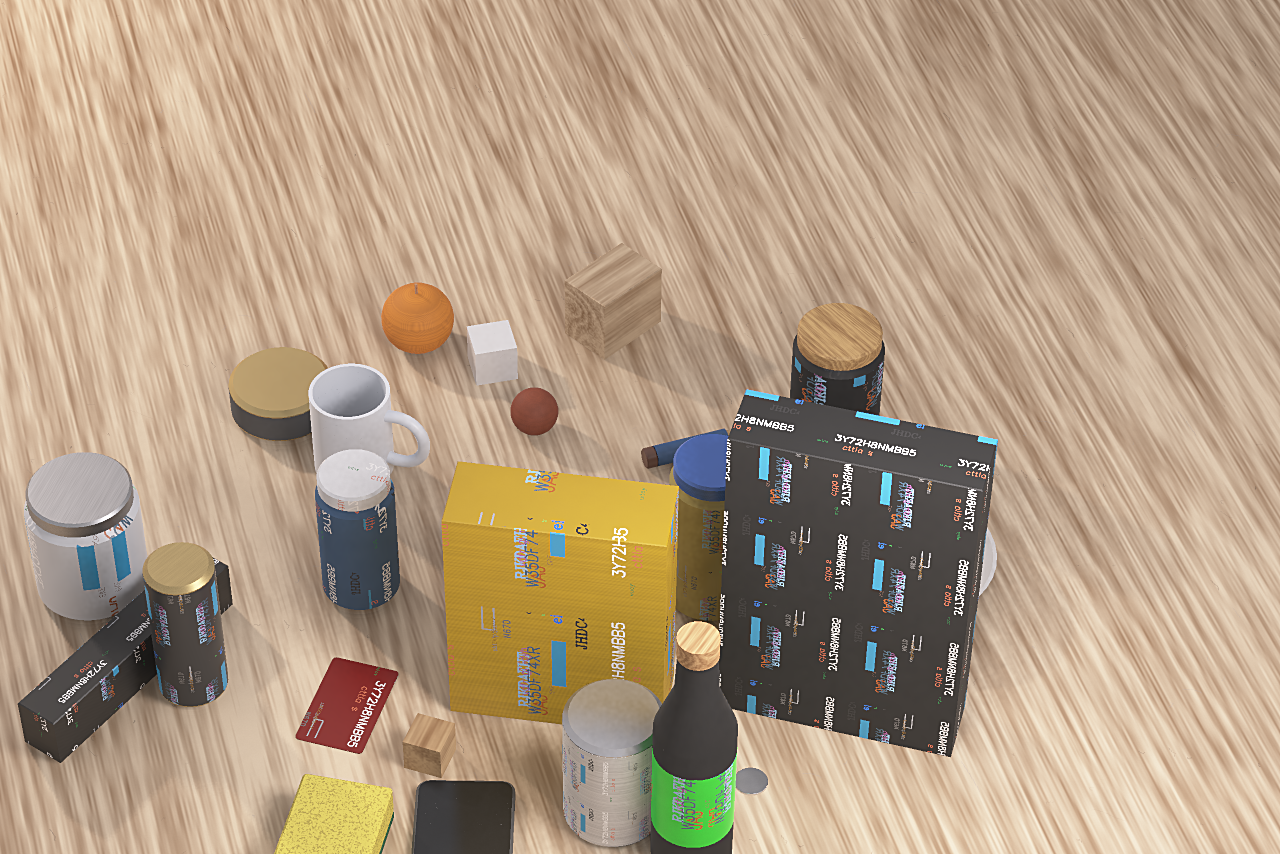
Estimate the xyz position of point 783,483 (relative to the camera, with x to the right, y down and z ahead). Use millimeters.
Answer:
(101, 40, 2237)

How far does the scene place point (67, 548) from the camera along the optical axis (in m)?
2.415

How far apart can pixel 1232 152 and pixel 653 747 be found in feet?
3.228

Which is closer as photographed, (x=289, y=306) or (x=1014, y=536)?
(x=1014, y=536)

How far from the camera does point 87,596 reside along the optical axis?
245.2cm

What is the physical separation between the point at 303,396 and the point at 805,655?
514 mm

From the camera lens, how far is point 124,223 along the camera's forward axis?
2.820 meters

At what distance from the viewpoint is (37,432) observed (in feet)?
8.625

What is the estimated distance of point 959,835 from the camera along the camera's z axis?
2.335 meters

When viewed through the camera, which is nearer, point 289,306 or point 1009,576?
point 1009,576

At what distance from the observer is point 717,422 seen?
2.646 metres

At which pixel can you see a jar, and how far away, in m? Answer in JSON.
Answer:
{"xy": [839, 358], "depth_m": 2.531}

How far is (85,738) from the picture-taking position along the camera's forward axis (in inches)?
94.07

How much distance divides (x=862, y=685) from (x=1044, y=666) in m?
0.176

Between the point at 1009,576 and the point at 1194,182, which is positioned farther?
the point at 1194,182

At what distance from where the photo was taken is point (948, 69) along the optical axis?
9.817ft

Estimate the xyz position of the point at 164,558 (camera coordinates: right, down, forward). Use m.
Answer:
(-0.351, 0.097, 2.343)

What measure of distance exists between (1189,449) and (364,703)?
72.4 cm
